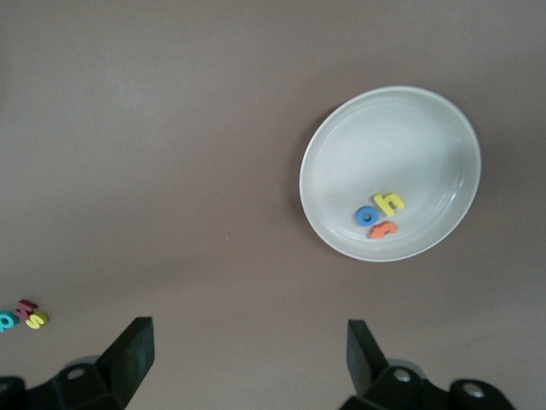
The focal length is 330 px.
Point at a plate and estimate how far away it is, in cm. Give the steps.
Position in the image: (401, 141)
Edges: (306, 216), (474, 131)
Span in pixels = √((474 − 306)² + (216 − 131)²) = 188 px
True span ≈ 19.8 cm
Depth = focal length × true span ÷ span in pixels = 330 × 19.8 ÷ 188 = 34.8 cm
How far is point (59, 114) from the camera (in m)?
0.374
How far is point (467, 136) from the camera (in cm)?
34.7
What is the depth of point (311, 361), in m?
0.481
